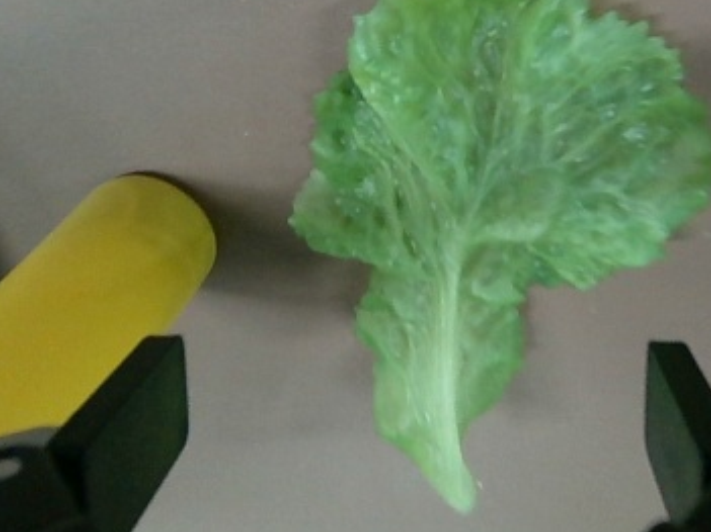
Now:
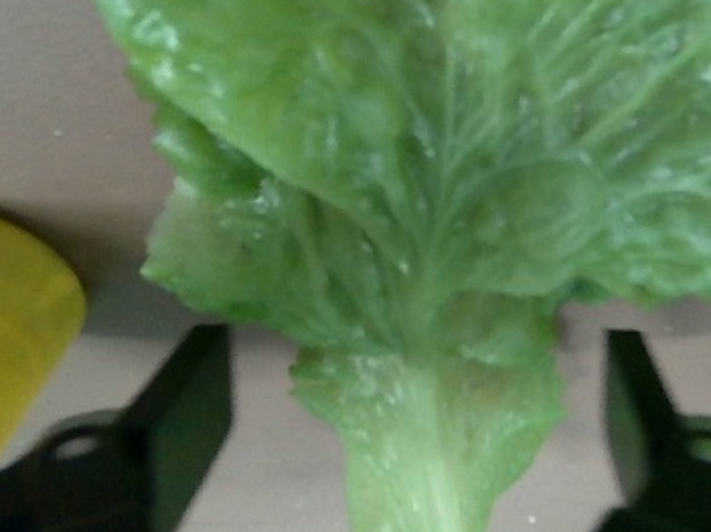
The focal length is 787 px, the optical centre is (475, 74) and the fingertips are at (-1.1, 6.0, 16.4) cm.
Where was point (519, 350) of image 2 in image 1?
[505, 297]
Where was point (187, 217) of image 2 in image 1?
[316, 194]
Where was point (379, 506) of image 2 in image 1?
[402, 405]
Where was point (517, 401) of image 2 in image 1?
[495, 342]
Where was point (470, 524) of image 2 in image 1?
[458, 421]
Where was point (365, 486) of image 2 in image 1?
[393, 389]
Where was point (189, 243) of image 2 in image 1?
[316, 210]
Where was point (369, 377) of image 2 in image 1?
[411, 305]
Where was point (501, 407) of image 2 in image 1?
[486, 342]
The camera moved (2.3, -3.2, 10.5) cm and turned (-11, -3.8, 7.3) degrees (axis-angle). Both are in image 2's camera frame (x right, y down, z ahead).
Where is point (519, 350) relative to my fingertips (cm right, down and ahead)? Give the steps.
Same point in image 1: (505, 297)
Lens distortion: small
Corrected for the turn = (505, 297) rotated by (11, 3.8, -7.3) degrees = (573, 133)
Shift in y = 133 - 350 = -217 px
Pixels from centre = 133 - 74 = 59 px
Depth = (focal length * move down - pixels from centre * move ahead) / shift = (787 * (-3.2) - 59 * 10.5) / (-217) = (-2518.4 - 619.5) / (-217) = -3137.9 / (-217) = 14.5 cm
Right of the camera = (x - centre x) * depth / focal length = (519 - 475) * 14.5 / 787 = 0.8 cm
Down from the camera = (y - centre y) * depth / focal length = (350 - 74) * 14.5 / 787 = 5.1 cm
Offset = (right, down, depth) - fingertips = (0.8, 5.1, 14.5) - (-1.1, 6.0, 16.4) = (1.9, -0.9, -1.9) cm
Between the fingers? maybe
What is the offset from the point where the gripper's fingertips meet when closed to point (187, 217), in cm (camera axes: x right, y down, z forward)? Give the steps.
Same point in image 1: (316, 194)
Lens distortion: small
Corrected for the turn = (316, 194) rotated by (11, 3.8, -7.3) degrees = (378, 57)
Shift in x = 378 - 187 = 191 px
Pixels from centre = 378 - 475 = -97 px
Depth = (focal length * move right - pixels from centre * move ahead) / shift = (787 * 2.3 - (-97) * 10.5) / 191 = (1810.1 - (-1018.5)) / 191 = 2828.6 / 191 = 14.8 cm
Right of the camera = (x - centre x) * depth / focal length = (187 - 475) * 14.8 / 787 = -5.4 cm
Down from the camera = (y - centre y) * depth / focal length = (217 - 74) * 14.8 / 787 = 2.7 cm
Offset = (right, down, depth) - fingertips = (-5.4, 2.7, 14.8) - (-1.1, 6.0, 16.4) = (-4.3, -3.3, -1.6) cm
Between the fingers? no
